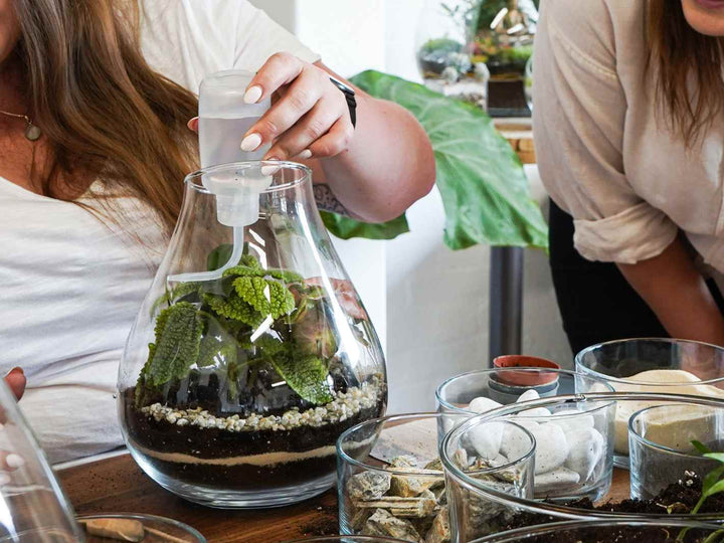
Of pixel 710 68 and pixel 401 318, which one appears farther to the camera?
pixel 401 318

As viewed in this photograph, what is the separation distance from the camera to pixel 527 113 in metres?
2.31

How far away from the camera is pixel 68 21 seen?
0.96 metres

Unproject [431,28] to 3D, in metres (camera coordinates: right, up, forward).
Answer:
(0.17, 0.59, 2.16)

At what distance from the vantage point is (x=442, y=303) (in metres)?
2.36

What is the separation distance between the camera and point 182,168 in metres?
0.92

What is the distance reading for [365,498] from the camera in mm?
495

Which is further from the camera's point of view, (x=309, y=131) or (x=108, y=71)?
(x=108, y=71)

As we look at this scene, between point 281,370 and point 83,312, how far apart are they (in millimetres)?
442

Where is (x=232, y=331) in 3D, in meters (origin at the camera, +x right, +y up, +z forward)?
(-0.08, -0.04, 0.52)

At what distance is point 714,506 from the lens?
0.38m

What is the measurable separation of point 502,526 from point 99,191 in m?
0.69

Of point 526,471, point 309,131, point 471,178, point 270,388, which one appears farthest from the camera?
point 471,178

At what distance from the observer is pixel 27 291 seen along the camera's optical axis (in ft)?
2.90

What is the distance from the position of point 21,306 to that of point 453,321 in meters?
1.62

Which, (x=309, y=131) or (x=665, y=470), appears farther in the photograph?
(x=309, y=131)

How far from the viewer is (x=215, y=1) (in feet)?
3.57

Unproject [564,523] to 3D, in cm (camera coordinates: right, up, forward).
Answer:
(7, -8, 29)

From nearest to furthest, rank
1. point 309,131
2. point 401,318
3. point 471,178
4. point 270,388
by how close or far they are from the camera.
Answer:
point 270,388 < point 309,131 < point 471,178 < point 401,318

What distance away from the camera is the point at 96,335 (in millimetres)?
906

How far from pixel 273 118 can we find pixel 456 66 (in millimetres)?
1610

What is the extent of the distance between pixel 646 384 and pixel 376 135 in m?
0.49

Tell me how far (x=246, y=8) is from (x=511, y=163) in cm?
97
